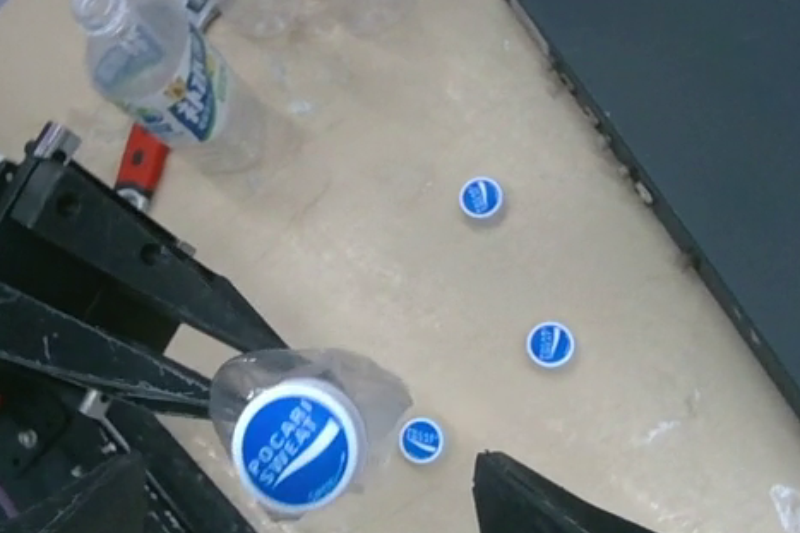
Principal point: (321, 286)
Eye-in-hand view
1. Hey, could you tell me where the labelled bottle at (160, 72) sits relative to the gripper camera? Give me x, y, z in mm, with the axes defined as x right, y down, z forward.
(-98, -130, 452)
